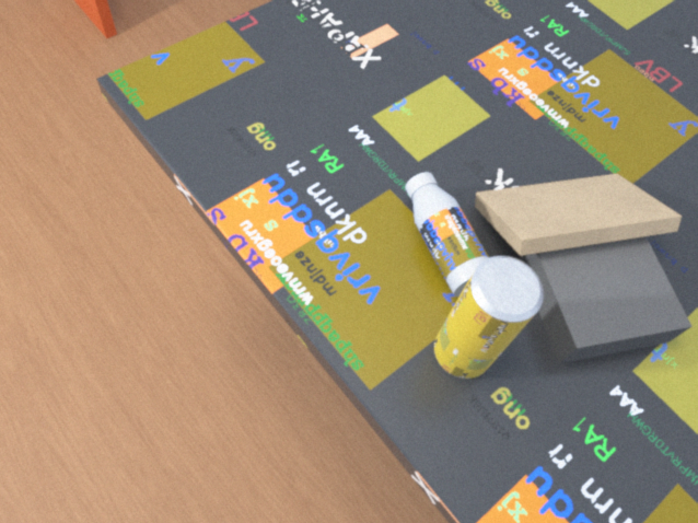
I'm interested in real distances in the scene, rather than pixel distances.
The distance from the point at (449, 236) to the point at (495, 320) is 0.146 m.
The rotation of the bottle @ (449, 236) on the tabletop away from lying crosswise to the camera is 67 deg.
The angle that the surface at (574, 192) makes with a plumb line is 60 deg.
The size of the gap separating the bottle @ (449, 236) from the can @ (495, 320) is 0.024 m.
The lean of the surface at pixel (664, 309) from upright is 90 deg.
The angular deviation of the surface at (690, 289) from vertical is 90 deg.
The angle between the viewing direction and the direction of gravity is 29 deg.
